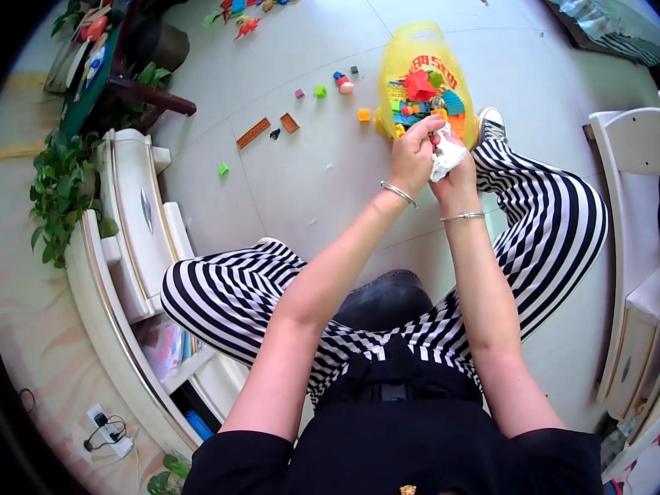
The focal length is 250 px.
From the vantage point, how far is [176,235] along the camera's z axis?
728 millimetres

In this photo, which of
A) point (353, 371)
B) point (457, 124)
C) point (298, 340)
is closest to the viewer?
point (298, 340)

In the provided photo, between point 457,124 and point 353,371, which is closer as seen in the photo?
point 353,371

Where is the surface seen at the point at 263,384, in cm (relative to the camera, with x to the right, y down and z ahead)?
(-6.7, 13.1, 21.3)

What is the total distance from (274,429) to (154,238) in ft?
2.246

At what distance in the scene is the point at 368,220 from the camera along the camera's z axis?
0.309 m

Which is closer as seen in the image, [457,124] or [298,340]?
[298,340]

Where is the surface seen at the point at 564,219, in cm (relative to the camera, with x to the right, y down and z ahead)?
(28.7, -3.7, 21.0)

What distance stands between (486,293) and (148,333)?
3.068ft

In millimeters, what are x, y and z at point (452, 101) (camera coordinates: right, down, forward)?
(285, -356, 482)

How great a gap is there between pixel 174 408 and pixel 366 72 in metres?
1.085

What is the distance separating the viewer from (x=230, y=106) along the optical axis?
0.713 meters

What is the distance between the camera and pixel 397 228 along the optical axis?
662mm

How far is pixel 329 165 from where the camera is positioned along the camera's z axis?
0.691 m

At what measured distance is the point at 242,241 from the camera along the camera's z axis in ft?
2.590

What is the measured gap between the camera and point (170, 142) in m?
0.798

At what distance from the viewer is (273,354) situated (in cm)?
24.7

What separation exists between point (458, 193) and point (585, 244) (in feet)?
0.625

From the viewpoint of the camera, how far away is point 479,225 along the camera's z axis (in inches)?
11.62

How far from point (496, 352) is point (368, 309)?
0.975ft

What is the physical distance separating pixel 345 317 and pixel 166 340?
54.2 cm

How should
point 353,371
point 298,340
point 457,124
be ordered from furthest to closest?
point 457,124 > point 353,371 > point 298,340
